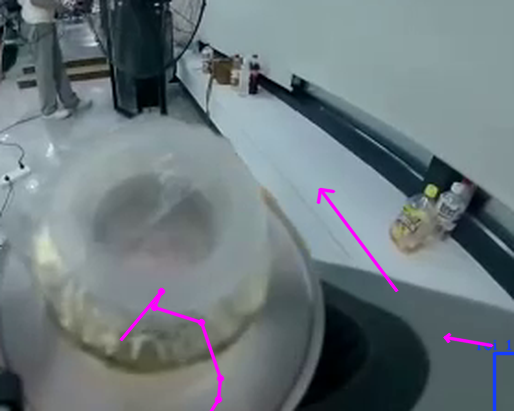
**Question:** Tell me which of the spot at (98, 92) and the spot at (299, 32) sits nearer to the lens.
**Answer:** the spot at (299, 32)

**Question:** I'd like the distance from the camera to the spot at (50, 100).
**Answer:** around 1.83 m

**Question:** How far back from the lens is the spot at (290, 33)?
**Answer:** around 1.21 m

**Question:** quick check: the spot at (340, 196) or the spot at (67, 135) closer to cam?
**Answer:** the spot at (340, 196)

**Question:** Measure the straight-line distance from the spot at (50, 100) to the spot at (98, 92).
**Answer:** around 0.71 m

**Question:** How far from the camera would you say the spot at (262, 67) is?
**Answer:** around 1.54 m

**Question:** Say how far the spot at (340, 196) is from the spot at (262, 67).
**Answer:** around 0.93 m

